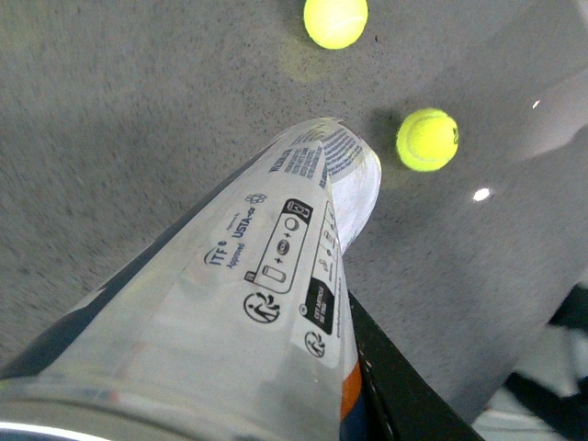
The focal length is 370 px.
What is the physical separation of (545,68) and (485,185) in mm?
320

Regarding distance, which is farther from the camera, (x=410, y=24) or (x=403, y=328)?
(x=410, y=24)

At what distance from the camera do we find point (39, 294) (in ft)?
0.82

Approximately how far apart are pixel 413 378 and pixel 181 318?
0.141 ft

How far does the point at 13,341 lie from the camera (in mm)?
237

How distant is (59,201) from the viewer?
0.27 meters

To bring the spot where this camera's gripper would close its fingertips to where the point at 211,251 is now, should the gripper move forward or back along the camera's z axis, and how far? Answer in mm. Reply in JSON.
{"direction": "back", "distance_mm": 28}

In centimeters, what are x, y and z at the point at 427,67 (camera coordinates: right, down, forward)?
(17.8, -21.1, 48.4)

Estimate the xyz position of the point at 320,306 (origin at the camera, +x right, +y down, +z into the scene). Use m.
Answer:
(0.005, 0.016, 0.071)

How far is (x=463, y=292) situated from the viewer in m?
0.42

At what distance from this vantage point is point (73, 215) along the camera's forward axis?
0.27 m

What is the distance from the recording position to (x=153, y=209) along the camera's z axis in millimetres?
294

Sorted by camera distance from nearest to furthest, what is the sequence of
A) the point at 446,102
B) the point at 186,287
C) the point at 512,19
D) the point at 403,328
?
the point at 186,287
the point at 403,328
the point at 446,102
the point at 512,19

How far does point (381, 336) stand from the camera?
7.5cm

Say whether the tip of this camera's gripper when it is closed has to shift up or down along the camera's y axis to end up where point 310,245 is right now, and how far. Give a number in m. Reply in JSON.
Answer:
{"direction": "up", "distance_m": 0.017}

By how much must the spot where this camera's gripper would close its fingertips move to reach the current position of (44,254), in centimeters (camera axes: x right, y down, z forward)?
(-18.4, -0.1, 15.4)

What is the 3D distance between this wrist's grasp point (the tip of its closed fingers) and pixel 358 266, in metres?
0.27

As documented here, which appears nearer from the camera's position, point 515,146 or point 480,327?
point 480,327

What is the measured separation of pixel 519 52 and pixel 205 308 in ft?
2.39

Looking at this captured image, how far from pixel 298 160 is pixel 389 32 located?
42.8 centimetres

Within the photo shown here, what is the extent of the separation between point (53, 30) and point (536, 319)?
59.9cm

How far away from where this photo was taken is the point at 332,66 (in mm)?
412

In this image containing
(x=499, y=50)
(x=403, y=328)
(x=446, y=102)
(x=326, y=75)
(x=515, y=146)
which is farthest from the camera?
(x=499, y=50)

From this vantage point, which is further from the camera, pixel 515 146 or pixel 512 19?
pixel 512 19

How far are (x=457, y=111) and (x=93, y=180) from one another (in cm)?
44.6

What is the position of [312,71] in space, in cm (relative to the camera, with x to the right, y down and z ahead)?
(2.1, -16.9, 39.9)

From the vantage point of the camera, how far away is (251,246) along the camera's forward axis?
0.08 m
